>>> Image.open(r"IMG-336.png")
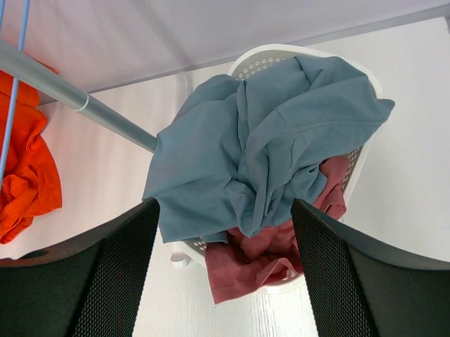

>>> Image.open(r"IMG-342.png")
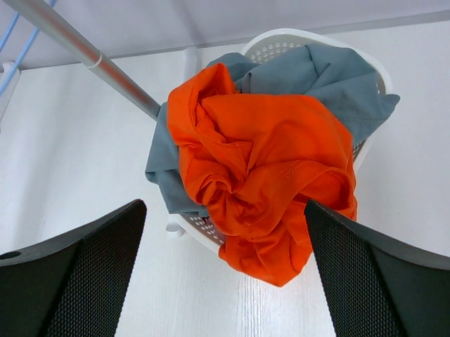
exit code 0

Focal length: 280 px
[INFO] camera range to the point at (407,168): 427 millimeters
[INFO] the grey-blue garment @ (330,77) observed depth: 327 millimeters
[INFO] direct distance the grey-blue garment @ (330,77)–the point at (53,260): 334 millimeters
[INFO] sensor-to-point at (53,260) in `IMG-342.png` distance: 72 millimeters
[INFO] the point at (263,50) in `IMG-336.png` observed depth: 443 millimeters
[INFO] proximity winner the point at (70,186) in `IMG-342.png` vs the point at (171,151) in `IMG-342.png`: the point at (171,151) in `IMG-342.png`
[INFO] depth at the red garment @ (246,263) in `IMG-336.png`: 369 millimeters
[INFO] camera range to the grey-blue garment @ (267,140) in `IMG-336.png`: 286 millimeters
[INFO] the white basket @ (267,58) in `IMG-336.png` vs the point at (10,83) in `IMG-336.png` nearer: the white basket @ (267,58) in `IMG-336.png`
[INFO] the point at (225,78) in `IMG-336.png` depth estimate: 412 millimeters
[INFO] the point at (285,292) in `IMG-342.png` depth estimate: 424 millimeters
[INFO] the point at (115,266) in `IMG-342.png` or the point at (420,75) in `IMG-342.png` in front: the point at (115,266) in `IMG-342.png`
